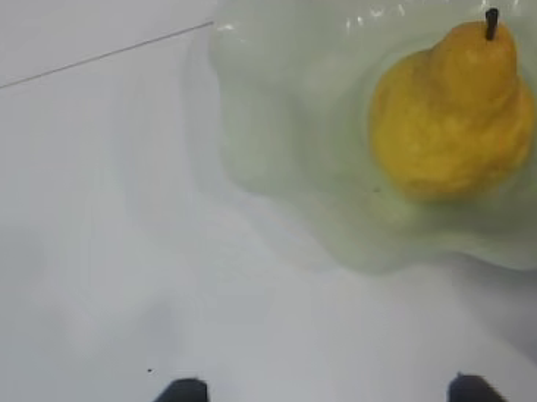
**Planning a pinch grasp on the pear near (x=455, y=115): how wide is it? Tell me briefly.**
About 72 millimeters across.

